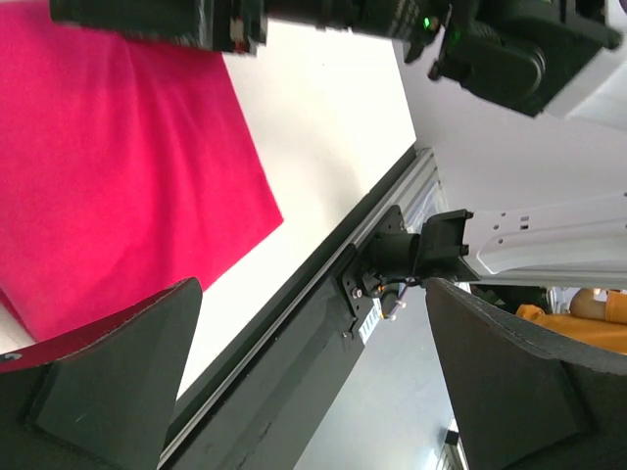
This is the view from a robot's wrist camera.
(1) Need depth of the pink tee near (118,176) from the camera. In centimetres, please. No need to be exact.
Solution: 26
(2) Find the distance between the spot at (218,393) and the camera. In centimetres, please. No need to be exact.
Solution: 34
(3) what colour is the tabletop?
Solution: the tabletop is white.
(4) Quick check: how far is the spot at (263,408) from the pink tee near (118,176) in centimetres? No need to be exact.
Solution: 25
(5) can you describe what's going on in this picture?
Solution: a robot's wrist camera is looking down at a white table with a bright piece of fabric spread on it. the gripper's dark fingers poke in at the bottom, and other robot arm parts show at the top and right. past the table's dark edge there's a pale grey floor and a bit of orange clothing.
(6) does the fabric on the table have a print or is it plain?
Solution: plain, with a few soft creases
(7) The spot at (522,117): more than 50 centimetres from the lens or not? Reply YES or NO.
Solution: YES
